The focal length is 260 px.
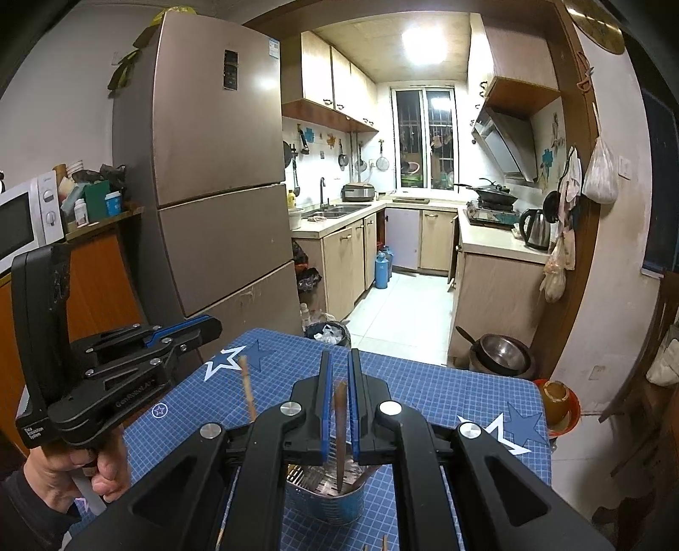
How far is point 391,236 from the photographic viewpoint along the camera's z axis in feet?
9.237

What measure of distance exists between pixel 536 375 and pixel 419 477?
1.505 m

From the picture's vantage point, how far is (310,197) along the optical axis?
2.308 m

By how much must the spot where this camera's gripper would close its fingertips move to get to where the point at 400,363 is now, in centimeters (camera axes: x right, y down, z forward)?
(13.9, 13.2, 43.8)

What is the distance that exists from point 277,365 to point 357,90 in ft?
8.526

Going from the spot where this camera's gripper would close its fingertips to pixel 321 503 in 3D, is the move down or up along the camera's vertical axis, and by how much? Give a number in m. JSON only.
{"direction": "down", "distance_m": 0.190}

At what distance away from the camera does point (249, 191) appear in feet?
2.807

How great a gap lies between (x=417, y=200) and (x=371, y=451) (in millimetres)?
3025

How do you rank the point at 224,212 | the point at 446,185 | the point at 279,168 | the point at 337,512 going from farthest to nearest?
the point at 446,185
the point at 279,168
the point at 224,212
the point at 337,512

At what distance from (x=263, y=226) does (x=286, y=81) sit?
1.225m

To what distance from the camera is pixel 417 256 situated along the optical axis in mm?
2797

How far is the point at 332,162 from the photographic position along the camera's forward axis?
2.620 meters

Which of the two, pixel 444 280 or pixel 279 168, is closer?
pixel 279 168

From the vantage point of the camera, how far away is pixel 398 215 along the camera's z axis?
2.707 meters

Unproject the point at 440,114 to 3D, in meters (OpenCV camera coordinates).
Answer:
(1.232, -2.123, 2.483)

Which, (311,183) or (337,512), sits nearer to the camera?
(337,512)

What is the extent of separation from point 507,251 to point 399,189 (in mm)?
2248

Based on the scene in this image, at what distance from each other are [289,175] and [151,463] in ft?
6.915

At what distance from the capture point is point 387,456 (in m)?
0.062

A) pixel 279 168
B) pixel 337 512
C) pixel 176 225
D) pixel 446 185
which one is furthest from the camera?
pixel 446 185

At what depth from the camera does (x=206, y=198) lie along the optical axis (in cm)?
70.5

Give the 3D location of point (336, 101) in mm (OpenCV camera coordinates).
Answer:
(-20, -1504, 1708)

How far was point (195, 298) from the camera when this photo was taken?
0.745 meters

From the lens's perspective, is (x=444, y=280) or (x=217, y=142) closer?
(x=217, y=142)

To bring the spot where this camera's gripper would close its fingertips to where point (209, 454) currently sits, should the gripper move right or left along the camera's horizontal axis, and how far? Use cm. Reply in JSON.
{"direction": "left", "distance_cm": 3.5}

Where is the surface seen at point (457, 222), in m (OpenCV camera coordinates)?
(1.121, -0.626, 2.245)

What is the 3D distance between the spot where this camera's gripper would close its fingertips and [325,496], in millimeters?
177
